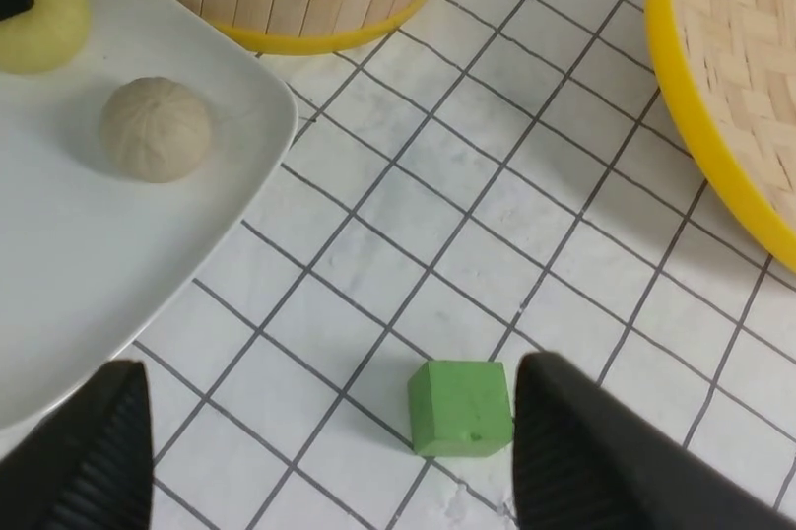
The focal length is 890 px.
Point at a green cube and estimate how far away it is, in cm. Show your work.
Pixel: (457, 388)
Opposite edges: (460, 362), (460, 456)
Size in the image = 456 − 362 = 94 px
Physical size ≈ 4.0 cm
Depth = focal length × physical size / size in the image = 890 × 4.0 / 94 = 37.9 cm
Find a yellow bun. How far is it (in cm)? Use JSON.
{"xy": [28, 43], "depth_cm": 43.9}
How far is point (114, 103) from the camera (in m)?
0.42
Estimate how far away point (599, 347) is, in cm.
44.0
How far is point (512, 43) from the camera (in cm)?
52.8
